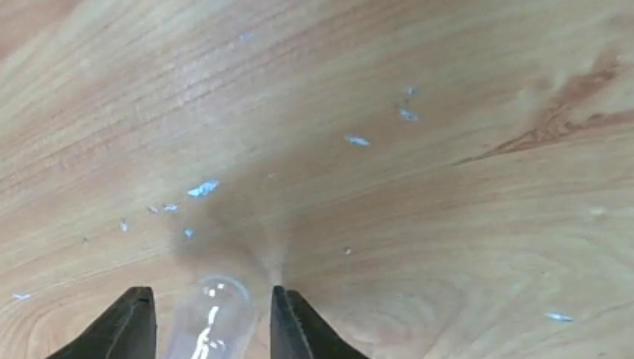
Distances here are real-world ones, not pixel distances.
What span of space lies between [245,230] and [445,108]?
5.2 cm

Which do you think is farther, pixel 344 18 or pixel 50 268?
pixel 50 268

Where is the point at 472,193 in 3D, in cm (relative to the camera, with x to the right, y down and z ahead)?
(2.9, 0.3, 12.9)

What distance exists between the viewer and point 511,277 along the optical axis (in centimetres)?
13.5

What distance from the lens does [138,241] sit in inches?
6.20

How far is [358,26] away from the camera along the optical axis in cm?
11.9

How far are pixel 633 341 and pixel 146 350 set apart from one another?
0.097 meters

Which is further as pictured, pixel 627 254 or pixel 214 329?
pixel 214 329

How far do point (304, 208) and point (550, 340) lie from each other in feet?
0.189

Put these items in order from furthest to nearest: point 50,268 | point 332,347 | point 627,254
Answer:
point 50,268 > point 627,254 > point 332,347

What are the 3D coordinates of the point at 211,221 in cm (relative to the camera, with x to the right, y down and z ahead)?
(-2.5, 1.0, 14.9)

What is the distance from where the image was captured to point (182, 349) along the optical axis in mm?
172

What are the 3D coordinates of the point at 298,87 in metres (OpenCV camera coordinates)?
(-0.004, -0.018, 0.128)

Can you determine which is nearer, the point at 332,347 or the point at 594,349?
the point at 332,347

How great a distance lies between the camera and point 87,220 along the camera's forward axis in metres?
0.159

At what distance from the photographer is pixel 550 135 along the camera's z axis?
0.394ft

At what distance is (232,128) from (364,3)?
0.122 feet

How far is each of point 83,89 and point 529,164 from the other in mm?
93

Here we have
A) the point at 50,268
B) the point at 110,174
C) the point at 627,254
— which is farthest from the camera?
the point at 50,268

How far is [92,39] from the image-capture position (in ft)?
0.441

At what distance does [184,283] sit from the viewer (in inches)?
6.31

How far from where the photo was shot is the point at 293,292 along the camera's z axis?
0.484 ft

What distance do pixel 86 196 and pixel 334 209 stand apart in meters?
0.063
